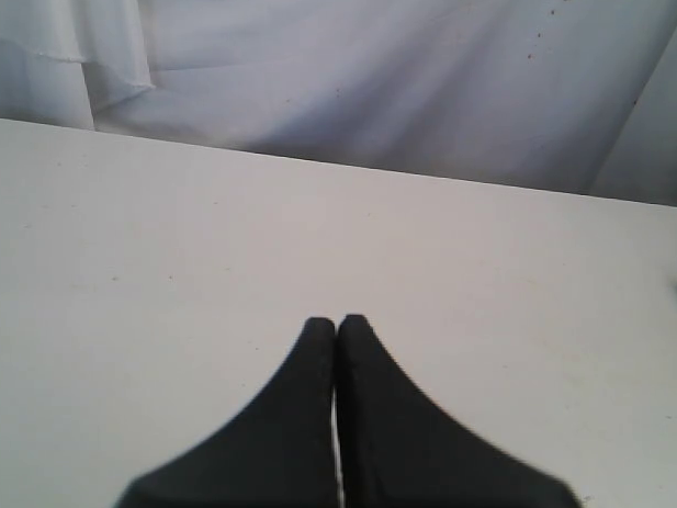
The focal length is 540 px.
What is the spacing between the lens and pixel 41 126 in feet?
2.18

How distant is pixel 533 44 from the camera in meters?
0.77

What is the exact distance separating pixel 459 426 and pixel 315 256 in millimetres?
428

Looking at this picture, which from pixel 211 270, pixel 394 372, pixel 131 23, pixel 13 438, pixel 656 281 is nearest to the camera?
pixel 394 372

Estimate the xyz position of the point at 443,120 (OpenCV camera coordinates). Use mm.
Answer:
(162, -206, 826)

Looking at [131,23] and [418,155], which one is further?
[418,155]

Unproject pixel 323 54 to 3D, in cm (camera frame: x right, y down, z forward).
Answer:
(-2.2, -28.4, 75.9)

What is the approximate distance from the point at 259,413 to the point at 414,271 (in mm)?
433

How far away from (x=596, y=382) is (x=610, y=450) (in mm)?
63

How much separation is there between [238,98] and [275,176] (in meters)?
0.22

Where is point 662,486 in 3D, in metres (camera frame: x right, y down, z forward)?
(0.198, 0.142, 0.340)

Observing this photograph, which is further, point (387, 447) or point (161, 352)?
point (161, 352)

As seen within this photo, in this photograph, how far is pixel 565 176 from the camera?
0.90m

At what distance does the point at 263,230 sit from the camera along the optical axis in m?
0.53

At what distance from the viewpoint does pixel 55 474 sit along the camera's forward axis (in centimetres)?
29.5

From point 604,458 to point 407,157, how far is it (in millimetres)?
579

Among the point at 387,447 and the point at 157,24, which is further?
the point at 157,24

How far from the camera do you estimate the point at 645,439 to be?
1.216 feet

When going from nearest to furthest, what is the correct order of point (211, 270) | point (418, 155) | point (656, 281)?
point (211, 270), point (656, 281), point (418, 155)

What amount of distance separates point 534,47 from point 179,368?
67.9 cm

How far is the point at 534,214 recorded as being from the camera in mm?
638

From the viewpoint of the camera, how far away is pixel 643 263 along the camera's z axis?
57.2 centimetres

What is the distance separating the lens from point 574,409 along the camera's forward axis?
384 mm
